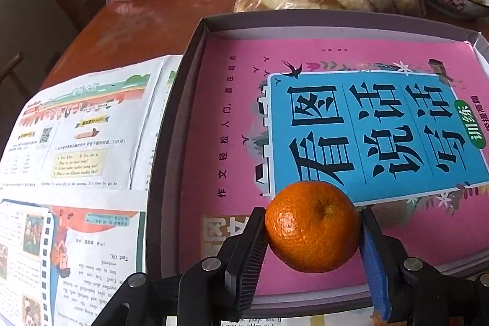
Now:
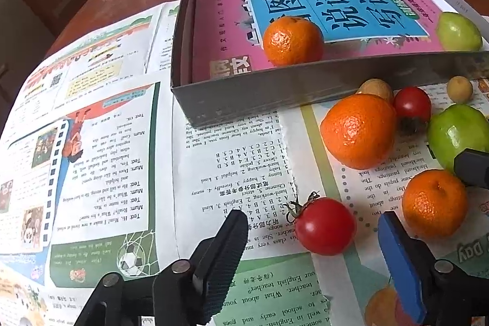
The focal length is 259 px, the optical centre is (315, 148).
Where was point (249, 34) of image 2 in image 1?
[259, 170]
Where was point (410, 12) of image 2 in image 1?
[476, 134]
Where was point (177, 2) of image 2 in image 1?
[182, 59]
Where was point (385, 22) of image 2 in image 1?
[444, 160]
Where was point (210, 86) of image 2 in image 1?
hidden
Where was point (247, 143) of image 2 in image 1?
out of view
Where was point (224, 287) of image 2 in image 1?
on the gripper
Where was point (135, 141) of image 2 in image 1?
hidden
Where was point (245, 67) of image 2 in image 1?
hidden
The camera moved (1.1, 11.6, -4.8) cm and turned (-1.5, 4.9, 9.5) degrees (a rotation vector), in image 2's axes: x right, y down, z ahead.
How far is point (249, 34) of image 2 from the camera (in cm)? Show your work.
Match in image 1: (259, 170)
Lens distortion: too large to triangulate
Depth ≈ 20.4 cm
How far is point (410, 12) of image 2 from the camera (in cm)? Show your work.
Match in image 1: (476, 134)
Lens distortion: too large to triangulate
Depth ≈ 25.1 cm
